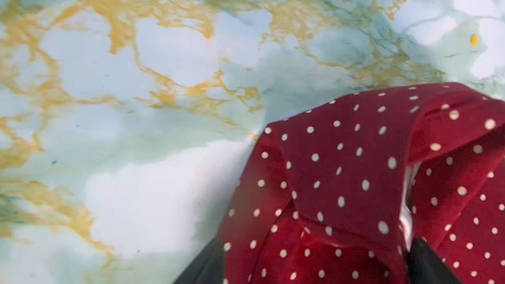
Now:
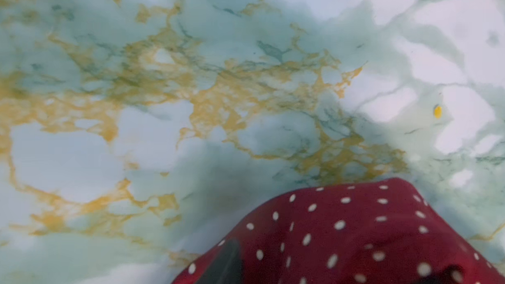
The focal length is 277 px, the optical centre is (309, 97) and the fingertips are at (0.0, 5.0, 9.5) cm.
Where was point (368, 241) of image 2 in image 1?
[445, 102]
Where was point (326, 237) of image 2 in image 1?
[402, 103]
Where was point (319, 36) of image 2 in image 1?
out of view
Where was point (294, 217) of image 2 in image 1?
[365, 100]
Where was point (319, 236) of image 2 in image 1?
[394, 105]
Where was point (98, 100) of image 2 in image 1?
[199, 3]
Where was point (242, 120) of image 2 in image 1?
[310, 31]
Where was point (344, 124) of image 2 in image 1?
[394, 44]
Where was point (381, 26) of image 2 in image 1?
out of view
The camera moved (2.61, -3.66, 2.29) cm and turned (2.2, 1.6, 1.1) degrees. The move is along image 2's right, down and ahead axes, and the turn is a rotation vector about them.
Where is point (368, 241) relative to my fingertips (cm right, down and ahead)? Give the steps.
Match in image 1: (445, 102)
Lens distortion: small
Corrected for the turn = (445, 102) rotated by (-2.2, -1.6, -1.1) degrees = (436, 110)
Shift in y = 110 − 241 = -131 px
Pixels from centre = 110 − 97 = 13 px
Depth = (focal length × move down − pixels from centre × move ahead) / shift = (277 × (-3.66) − 13 × 2.29) / (-131) = (-1013.82 − 29.77) / (-131) = -1043.59 / (-131) = 8.0 cm
Right of the camera ≈ 1.7 cm
Down from the camera ≈ 3.9 cm
From the fingertips = (right, down, depth) − fingertips = (1.7, 3.9, 8.0) − (0.0, 5.0, 9.5) = (1.7, -1.1, -1.5) cm
Between the fingers? maybe
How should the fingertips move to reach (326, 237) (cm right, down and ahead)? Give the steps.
Match in image 1: (402, 103)
Lens distortion: small
Corrected for the turn = (402, 103) rotated by (-2.2, -1.6, -1.1) degrees = (394, 112)
Shift in y = 112 − 237 = -125 px
Pixels from centre = 112 − 97 = 15 px
Depth = (focal length × move down − pixels from centre × move ahead) / shift = (277 × (-3.66) − 15 × 2.29) / (-125) = (-1013.82 − 34.35) / (-125) = -1048.17 / (-125) = 8.4 cm
Right of the camera ≈ 0.5 cm
Down from the camera ≈ 3.9 cm
From the fingertips = (right, down, depth) − fingertips = (0.5, 3.9, 8.4) − (0.0, 5.0, 9.5) = (0.5, -1.1, -1.1) cm
Between the fingers? maybe
